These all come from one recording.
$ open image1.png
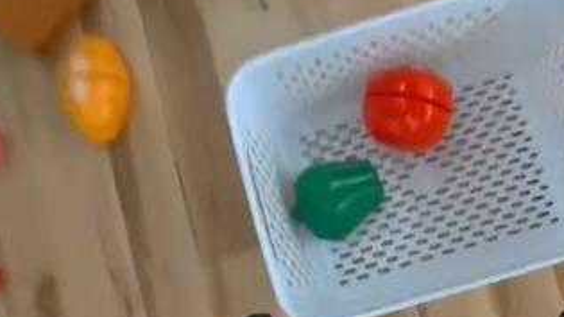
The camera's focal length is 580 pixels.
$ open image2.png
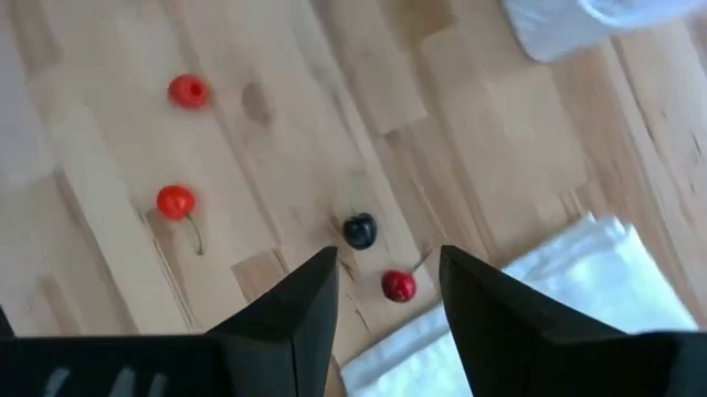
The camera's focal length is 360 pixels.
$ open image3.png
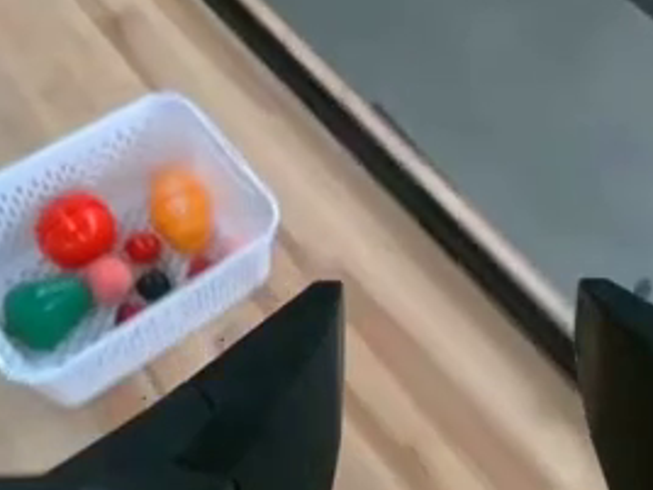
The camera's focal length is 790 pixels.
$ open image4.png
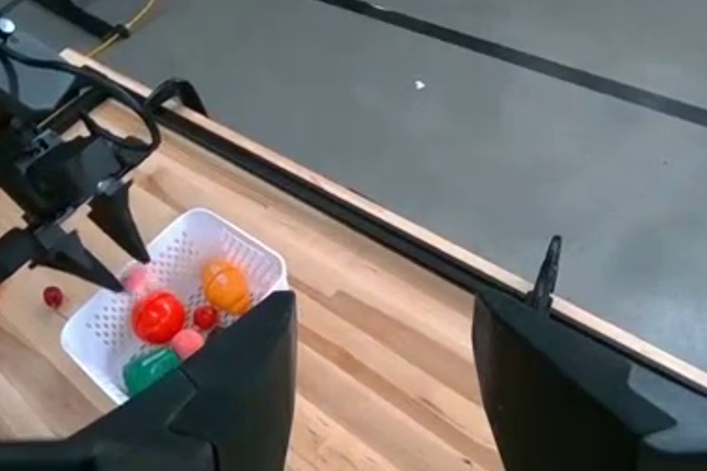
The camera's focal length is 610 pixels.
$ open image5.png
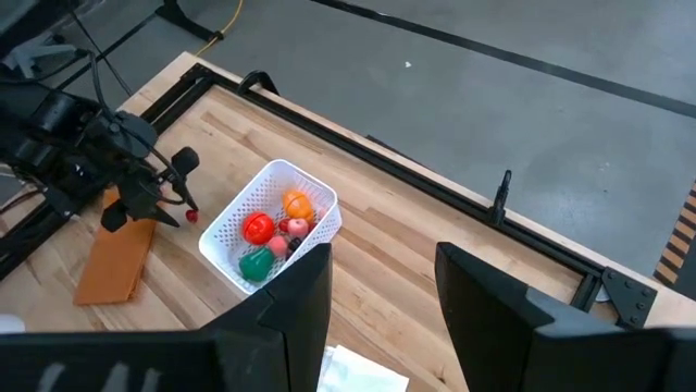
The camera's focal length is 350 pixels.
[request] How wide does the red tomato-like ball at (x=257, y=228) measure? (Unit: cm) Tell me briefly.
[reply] Side to side, the width of the red tomato-like ball at (x=257, y=228) is about 5.2 cm.
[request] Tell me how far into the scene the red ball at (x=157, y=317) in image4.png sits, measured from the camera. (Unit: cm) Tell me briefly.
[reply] The z-distance from the camera to the red ball at (x=157, y=317) in image4.png is 61.4 cm.
